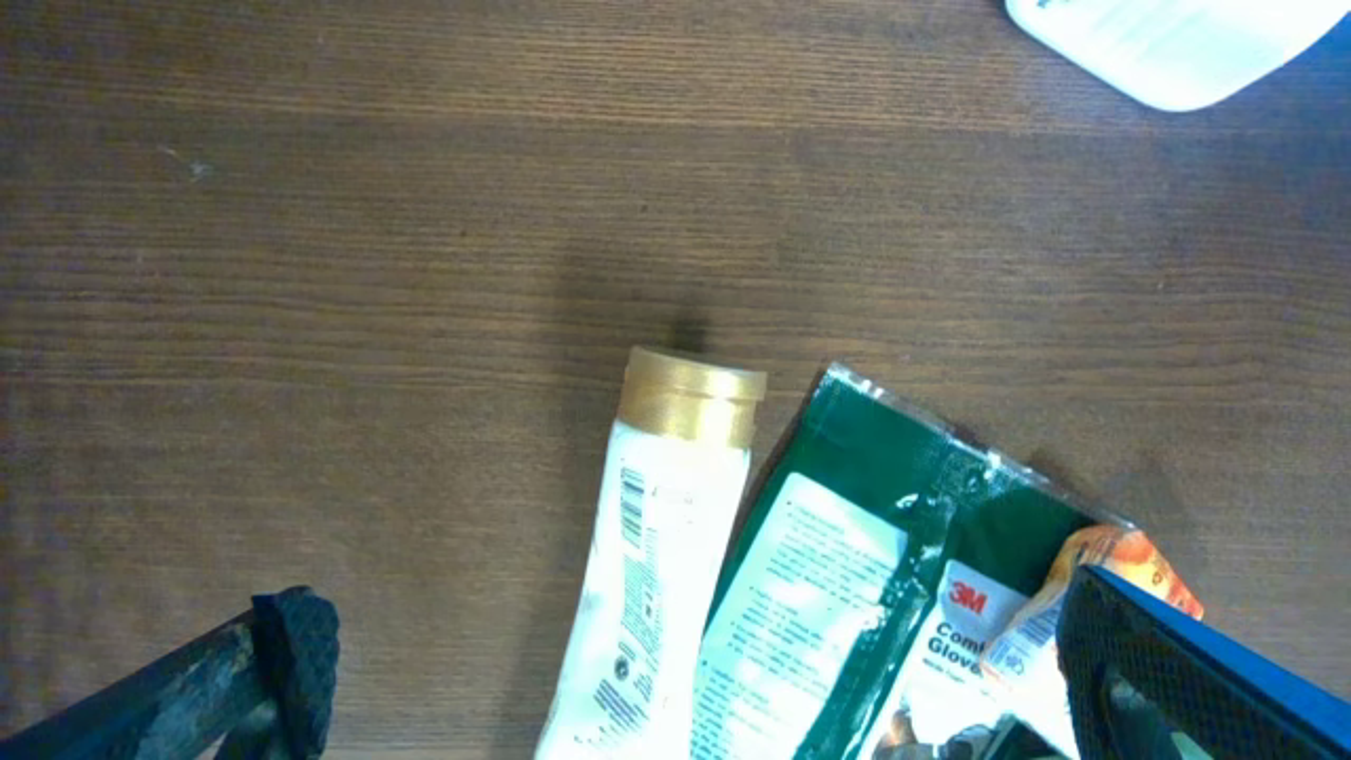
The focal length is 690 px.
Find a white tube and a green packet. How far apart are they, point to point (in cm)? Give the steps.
White tube: at (644, 615), depth ≈ 22.2 cm
Green packet: at (845, 615), depth ≈ 25.9 cm
Gap in the image plane ≈ 7.5 cm
Depth gap = 25.9 − 22.2 = 3.7 cm
Total distance = √(gap in the image plane² + depth gap²) = √(7.5² + 3.7²) = 8.4 cm
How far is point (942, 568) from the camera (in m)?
0.262
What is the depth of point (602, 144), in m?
0.265
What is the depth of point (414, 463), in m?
0.267
